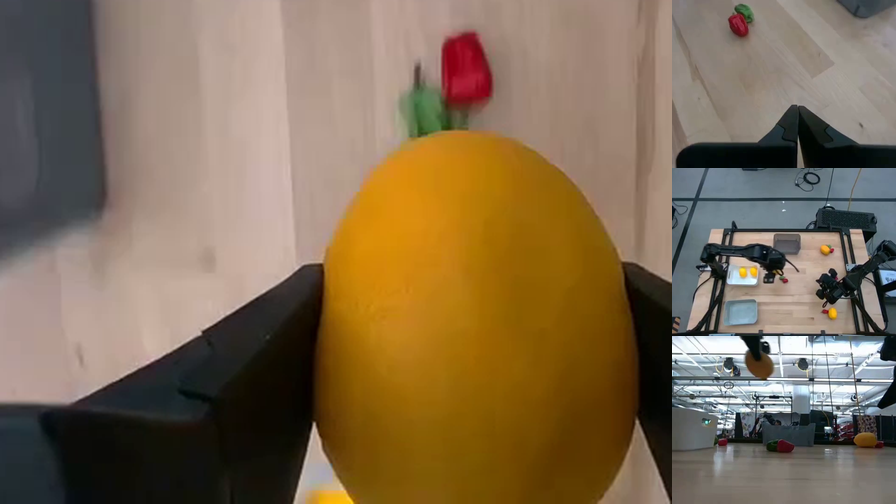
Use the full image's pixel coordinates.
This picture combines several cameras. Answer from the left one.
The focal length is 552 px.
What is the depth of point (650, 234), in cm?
29.9
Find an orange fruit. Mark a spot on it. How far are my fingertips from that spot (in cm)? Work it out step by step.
Where the fingertips would meet: pixel (469, 300), depth ~ 11.0 cm
Orange fruit: pixel (469, 318), depth ~ 7.6 cm
Forward = object depth - fingertip depth = 7.6 - 11.0 = -3.4 cm
Right of the fingertips ~ -0.3 cm
Down from the fingertips ~ -0.3 cm
Distance = sqrt(forward**2 + right**2 + down**2) = sqrt((-3.4)**2 + (-0.3)**2 + (-0.3)**2) = 3.4 cm
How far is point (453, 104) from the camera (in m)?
0.28
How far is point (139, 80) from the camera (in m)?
0.30
